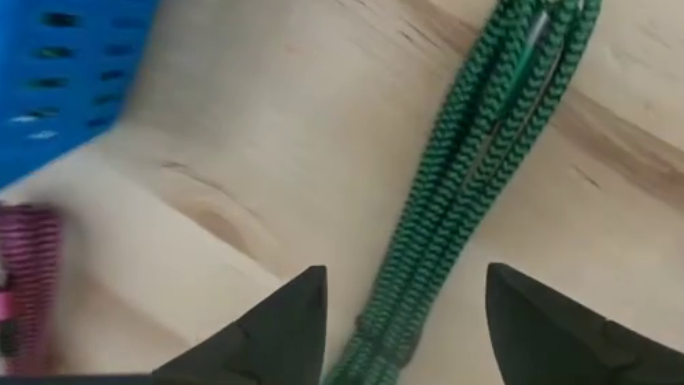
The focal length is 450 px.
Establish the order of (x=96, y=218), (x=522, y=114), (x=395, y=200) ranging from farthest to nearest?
(x=96, y=218) → (x=395, y=200) → (x=522, y=114)

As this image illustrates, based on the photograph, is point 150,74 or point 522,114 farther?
point 150,74

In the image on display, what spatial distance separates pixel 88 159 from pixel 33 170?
4.3 centimetres

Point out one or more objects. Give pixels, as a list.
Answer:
- green braided cable [480, 176]

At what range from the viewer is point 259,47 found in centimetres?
12.6

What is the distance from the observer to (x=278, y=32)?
124 millimetres

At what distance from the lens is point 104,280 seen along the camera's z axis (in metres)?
0.160

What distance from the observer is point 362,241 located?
0.444ft

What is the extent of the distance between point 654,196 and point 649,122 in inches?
0.80

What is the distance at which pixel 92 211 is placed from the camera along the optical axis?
153 millimetres

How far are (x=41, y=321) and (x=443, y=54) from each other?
0.520 feet

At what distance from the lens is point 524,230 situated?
124mm

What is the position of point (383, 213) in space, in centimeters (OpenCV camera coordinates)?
(1.2, 0.6, 13.1)

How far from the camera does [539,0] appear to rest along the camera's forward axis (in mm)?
100

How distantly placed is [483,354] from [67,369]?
156 millimetres

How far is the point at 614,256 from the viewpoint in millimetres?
121

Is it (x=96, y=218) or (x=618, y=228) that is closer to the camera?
(x=618, y=228)

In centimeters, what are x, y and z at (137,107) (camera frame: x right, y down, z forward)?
(-6.1, -2.5, 13.8)
